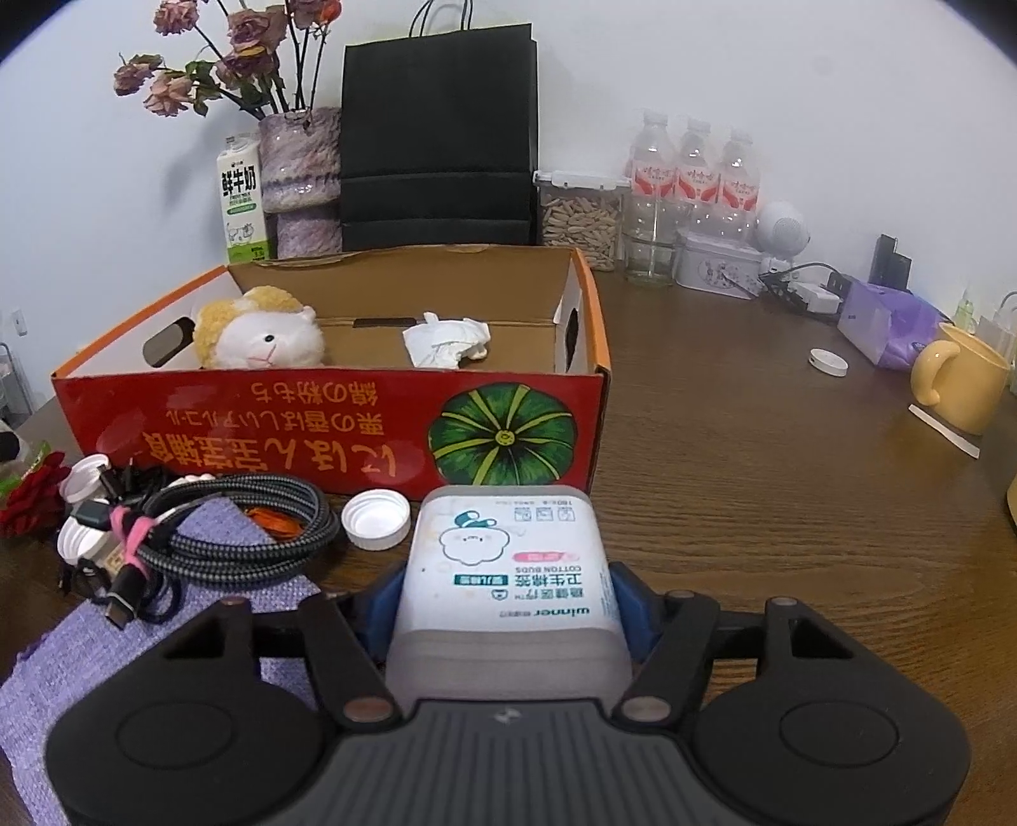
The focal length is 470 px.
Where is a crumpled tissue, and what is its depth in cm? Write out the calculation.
Location: (445, 340)
Edges: (403, 337), (486, 350)
Size in the image = sqrt((486 - 403)^2 + (350 - 337)^2) = 84 px
Physical size ≈ 6.1 cm
Depth = focal length * physical size / size in the image = 470 * 6.1 / 84 = 34.1 cm
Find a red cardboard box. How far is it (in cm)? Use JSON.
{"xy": [331, 433], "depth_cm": 19.5}
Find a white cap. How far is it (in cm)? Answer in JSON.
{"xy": [375, 518], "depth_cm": 19.7}
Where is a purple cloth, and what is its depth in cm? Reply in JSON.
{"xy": [128, 642], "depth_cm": 11.2}
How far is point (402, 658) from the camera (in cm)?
9.3
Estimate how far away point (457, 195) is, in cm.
51.9
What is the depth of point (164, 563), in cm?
12.4
